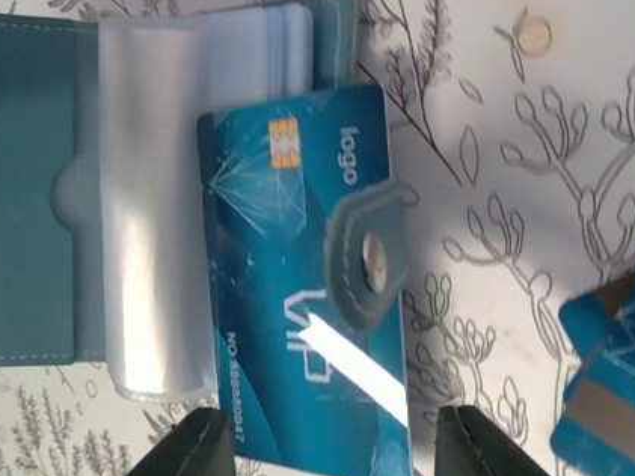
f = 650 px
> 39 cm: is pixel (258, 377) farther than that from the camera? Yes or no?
no
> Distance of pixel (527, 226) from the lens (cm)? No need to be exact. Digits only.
12
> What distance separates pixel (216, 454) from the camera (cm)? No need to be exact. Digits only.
9
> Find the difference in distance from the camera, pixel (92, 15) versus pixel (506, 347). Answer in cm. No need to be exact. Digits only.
8
